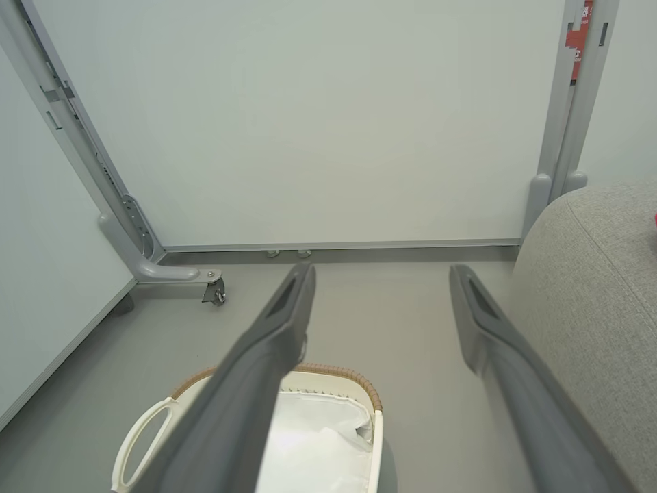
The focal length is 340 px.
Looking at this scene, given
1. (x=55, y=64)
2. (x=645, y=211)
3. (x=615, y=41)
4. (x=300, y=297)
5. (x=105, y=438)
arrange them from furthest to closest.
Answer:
(x=55, y=64) > (x=105, y=438) > (x=615, y=41) > (x=645, y=211) > (x=300, y=297)

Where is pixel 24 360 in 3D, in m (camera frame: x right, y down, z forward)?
(-0.528, 0.198, 0.624)

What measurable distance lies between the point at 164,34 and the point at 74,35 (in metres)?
0.193

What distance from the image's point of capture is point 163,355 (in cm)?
75.3

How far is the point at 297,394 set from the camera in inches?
19.44

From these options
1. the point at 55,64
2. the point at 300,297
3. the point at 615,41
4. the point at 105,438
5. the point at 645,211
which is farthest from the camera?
the point at 55,64

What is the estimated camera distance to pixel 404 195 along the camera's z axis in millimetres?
725

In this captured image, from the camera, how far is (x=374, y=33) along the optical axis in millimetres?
567

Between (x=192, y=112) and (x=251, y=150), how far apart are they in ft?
0.449

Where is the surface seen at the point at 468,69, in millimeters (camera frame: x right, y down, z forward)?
(246, -313, 562)

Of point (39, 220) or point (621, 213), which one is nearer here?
point (621, 213)

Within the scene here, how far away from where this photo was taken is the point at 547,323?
34.9cm

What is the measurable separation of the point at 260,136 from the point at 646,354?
27.67 inches

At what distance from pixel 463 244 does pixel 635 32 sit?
48.7 cm

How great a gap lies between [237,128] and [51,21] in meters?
0.392

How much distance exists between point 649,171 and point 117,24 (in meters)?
1.061

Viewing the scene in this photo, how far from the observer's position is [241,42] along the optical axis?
62.4 cm

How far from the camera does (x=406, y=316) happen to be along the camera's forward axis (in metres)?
0.699

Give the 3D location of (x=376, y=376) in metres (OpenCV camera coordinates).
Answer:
(0.088, 0.236, 0.601)

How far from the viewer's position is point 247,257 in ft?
3.276

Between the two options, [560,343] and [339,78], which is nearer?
[560,343]

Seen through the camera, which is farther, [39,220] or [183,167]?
[183,167]

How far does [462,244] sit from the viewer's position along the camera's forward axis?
2.499ft
